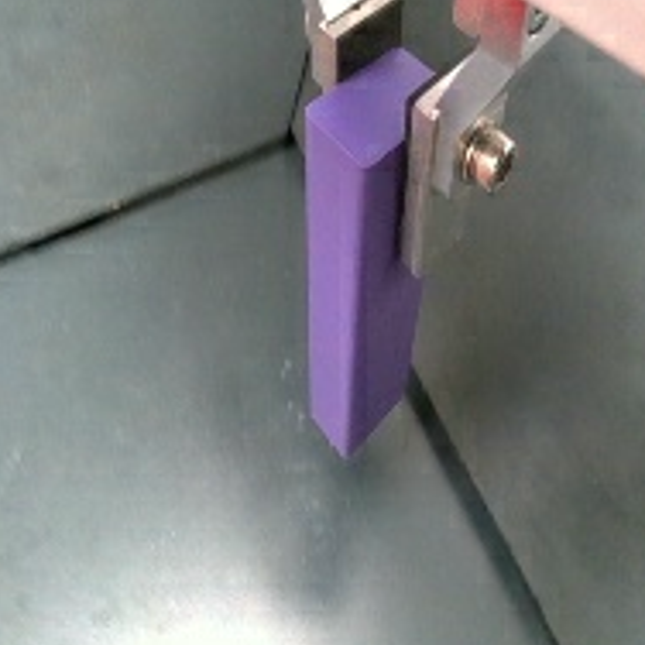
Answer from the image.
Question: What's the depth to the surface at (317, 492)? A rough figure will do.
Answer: 24 cm.

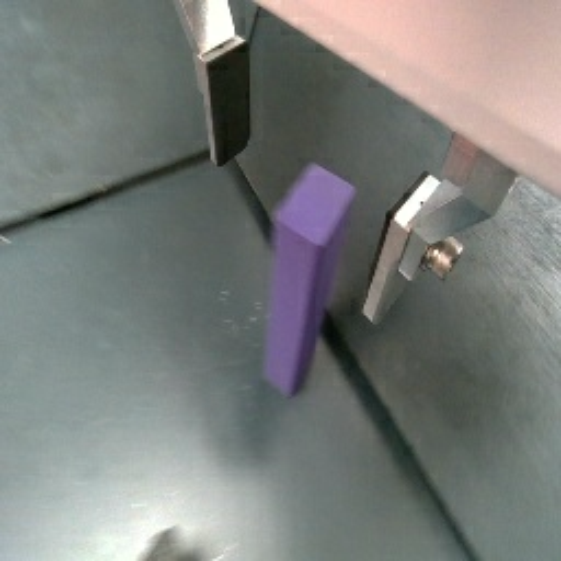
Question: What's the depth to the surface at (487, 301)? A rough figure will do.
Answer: 17 cm.

